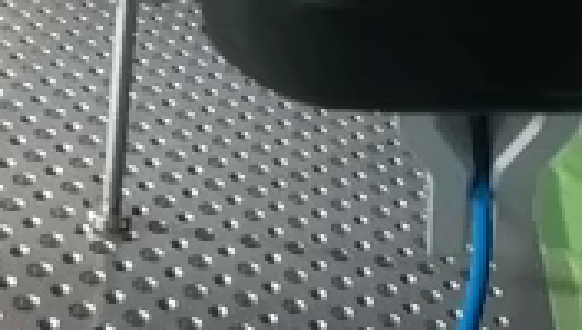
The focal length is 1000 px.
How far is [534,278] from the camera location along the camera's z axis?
1.497 feet

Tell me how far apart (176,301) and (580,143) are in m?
0.291

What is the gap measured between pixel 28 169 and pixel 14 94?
68 mm

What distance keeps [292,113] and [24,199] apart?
0.527ft

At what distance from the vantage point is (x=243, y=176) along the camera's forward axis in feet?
1.604

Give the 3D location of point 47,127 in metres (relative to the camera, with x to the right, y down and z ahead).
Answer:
(-0.115, -0.018, 0.495)

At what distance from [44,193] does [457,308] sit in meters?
0.186

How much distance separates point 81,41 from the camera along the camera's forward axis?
1.896 feet

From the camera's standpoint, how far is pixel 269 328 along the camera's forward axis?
1.302 ft

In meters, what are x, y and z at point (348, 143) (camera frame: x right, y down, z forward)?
(0.031, -0.011, 0.533)

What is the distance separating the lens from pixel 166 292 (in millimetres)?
406

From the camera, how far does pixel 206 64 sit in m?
0.581

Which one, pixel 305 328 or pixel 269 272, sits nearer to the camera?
pixel 305 328

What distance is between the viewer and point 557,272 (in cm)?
46.5

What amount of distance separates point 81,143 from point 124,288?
0.111 m

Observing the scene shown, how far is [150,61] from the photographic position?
1.876 ft

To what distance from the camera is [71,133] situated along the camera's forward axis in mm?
493

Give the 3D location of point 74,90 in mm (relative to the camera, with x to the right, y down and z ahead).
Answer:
(-109, -38, 528)
